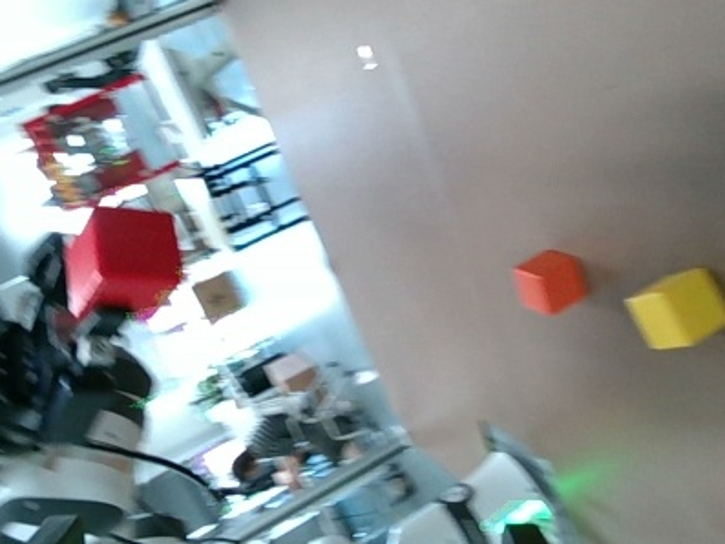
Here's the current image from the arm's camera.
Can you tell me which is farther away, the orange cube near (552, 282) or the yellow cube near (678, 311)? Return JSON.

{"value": "orange cube"}

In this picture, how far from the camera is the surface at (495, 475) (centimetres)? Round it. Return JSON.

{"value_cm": 117}

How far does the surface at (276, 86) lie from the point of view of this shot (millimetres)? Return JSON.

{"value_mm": 1468}

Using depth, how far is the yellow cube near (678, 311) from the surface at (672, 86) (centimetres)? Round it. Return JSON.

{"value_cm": 18}

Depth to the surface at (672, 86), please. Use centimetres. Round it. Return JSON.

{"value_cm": 54}

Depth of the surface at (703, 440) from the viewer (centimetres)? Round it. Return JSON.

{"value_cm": 70}

